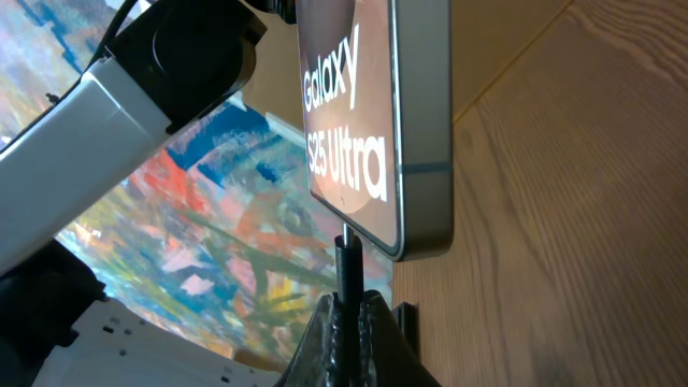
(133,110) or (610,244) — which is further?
(610,244)

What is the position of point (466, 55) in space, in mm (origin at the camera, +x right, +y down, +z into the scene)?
(228, -248, 631)

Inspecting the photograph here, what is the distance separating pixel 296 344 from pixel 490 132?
1.213m

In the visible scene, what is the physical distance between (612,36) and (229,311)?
1.374 m

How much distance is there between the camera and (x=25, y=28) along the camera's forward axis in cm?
71.5

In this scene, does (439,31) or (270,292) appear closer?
(439,31)

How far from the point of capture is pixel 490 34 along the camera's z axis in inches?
23.75

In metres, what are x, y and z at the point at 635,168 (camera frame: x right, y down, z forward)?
(0.272, -0.022, 0.318)

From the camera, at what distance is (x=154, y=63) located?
189 millimetres

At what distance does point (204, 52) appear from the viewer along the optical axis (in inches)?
7.50

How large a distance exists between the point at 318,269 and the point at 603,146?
0.876 m

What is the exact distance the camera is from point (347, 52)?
0.213 feet

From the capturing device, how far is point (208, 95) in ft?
0.658

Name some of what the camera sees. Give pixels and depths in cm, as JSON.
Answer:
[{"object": "thin black charger", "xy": [346, 262], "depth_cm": 9.0}, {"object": "phone", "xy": [376, 118], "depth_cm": 5.3}]

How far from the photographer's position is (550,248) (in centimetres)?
35.8

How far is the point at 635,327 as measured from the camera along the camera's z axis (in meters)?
0.258

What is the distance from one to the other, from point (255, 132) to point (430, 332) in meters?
0.580

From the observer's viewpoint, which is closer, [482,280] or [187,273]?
[482,280]
